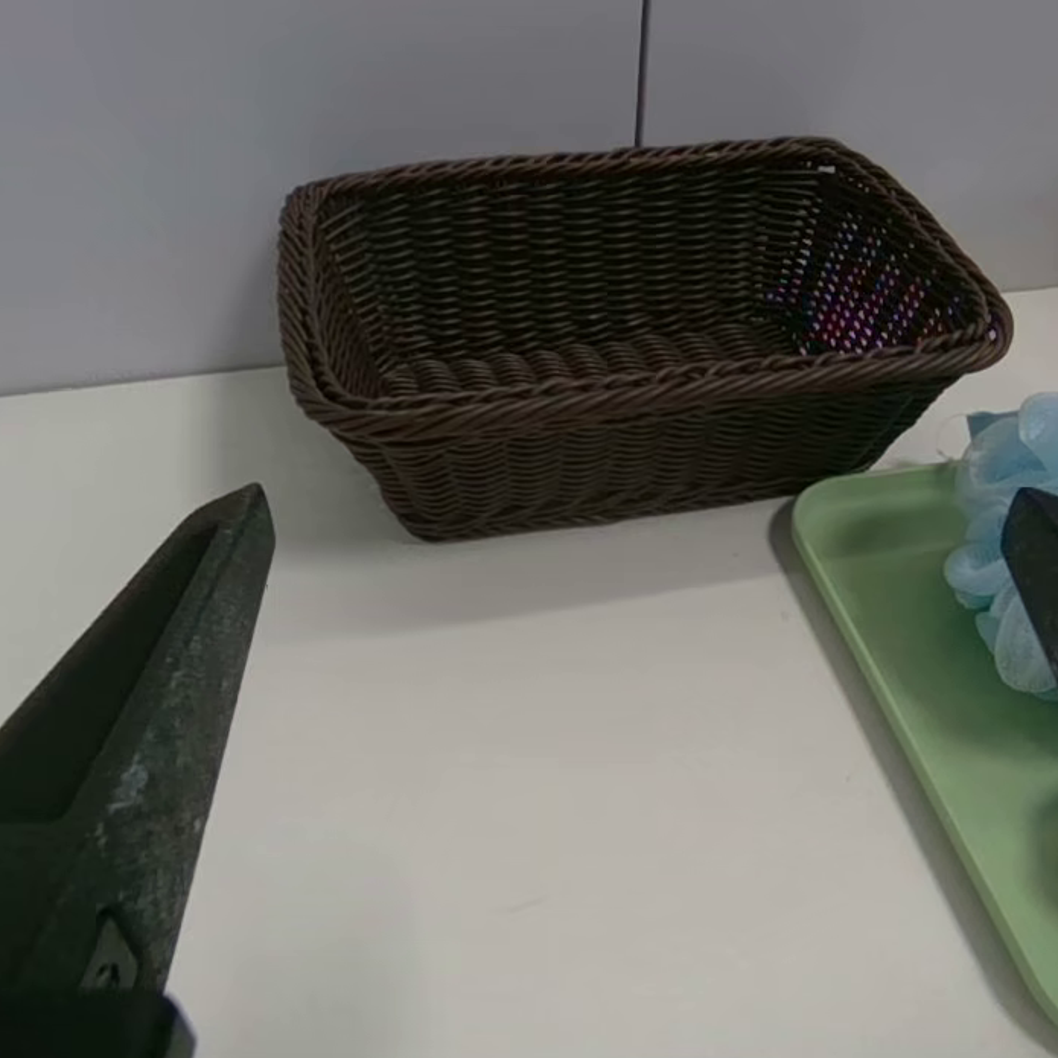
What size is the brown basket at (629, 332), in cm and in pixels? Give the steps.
True size: about 29.2 cm
Opposite edges: (290, 369), (992, 287)
Size in the image = sqrt((992 - 290)^2 + (369 - 287)^2) = 707 px
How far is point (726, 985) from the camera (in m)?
0.307
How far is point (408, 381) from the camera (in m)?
0.525
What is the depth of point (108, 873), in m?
0.074
